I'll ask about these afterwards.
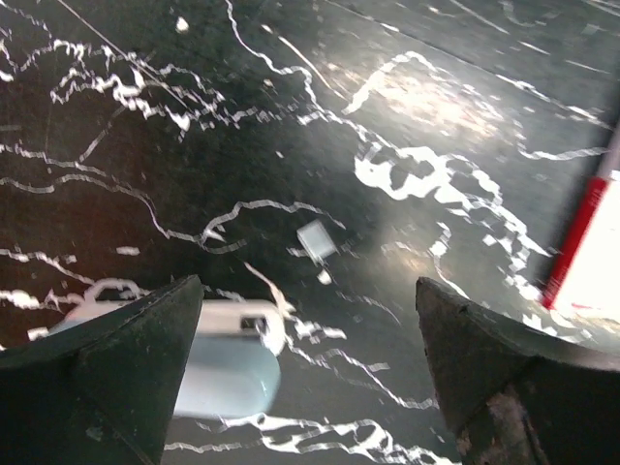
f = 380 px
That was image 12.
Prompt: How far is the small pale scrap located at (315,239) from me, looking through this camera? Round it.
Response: The depth is 18 centimetres.

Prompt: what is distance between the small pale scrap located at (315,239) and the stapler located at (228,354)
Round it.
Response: Approximately 7 centimetres.

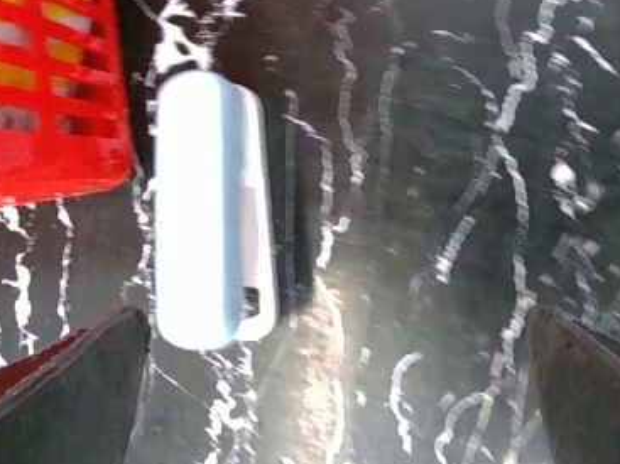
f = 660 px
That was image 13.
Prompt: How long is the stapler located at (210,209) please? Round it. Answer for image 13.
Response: It's 10 centimetres long.

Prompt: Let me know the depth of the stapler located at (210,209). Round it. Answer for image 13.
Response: 24 centimetres from the camera.

